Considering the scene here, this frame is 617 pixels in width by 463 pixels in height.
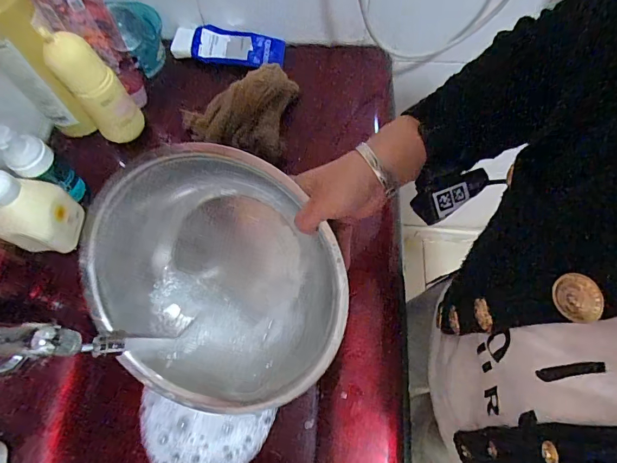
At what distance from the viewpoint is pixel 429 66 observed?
0.692m

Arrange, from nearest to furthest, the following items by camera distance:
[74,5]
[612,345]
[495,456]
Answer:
1. [612,345]
2. [495,456]
3. [74,5]

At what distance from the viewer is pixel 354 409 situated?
45.2 centimetres

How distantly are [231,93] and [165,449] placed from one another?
1.522ft

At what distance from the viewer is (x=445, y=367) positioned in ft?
1.392

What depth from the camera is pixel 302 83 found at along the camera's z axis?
658 millimetres

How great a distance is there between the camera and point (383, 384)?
455 millimetres

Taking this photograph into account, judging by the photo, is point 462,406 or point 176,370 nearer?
point 462,406

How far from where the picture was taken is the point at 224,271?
1.654ft

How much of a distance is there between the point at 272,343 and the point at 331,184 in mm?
218

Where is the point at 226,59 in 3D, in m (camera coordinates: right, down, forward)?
(-0.125, -0.262, 0.611)

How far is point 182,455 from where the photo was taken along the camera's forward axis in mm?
510

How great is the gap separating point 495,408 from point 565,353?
0.120 metres

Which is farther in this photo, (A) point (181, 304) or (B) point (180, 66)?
(B) point (180, 66)

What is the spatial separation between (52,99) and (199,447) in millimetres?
482

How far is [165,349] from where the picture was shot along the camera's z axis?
1.563ft

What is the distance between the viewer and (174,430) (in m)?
0.521

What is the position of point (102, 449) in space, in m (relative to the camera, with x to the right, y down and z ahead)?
(-0.245, 0.260, 0.478)

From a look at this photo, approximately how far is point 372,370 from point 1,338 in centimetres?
36.9

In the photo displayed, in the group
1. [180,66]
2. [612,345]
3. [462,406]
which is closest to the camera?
[612,345]

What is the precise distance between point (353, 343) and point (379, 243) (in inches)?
4.74

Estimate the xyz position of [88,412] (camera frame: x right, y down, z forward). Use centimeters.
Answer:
(-26.2, 21.6, 47.8)

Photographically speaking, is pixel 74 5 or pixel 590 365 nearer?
pixel 590 365
